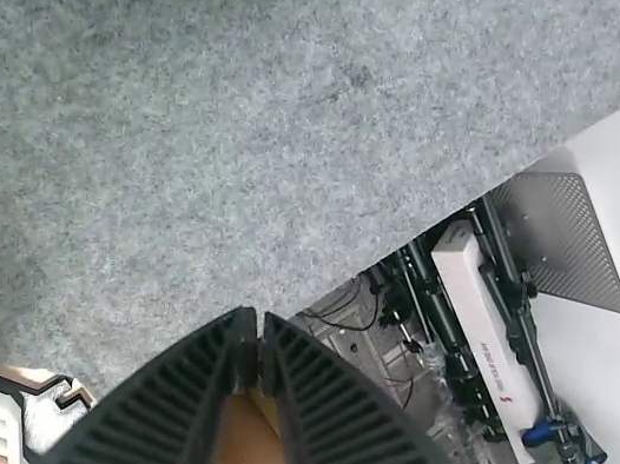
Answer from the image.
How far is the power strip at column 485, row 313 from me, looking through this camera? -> approx. 1.110 m
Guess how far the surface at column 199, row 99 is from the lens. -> approx. 0.265 m
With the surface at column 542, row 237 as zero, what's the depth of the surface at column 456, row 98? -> approx. -0.695 m
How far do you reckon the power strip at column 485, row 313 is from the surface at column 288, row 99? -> approx. 0.939 m
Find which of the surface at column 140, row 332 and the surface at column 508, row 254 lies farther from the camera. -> the surface at column 508, row 254
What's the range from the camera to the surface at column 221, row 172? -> approx. 0.276 m
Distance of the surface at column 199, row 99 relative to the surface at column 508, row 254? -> approx. 0.939 m
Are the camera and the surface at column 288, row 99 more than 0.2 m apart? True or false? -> true
